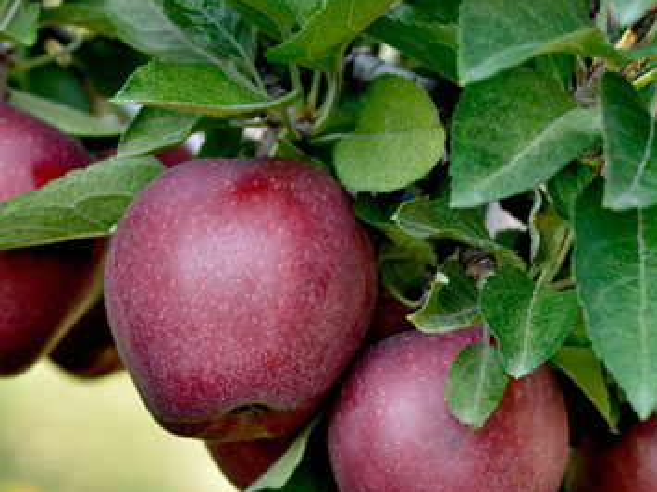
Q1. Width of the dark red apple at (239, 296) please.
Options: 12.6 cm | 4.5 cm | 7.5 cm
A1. 7.5 cm

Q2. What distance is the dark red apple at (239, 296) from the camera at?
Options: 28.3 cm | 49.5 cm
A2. 49.5 cm

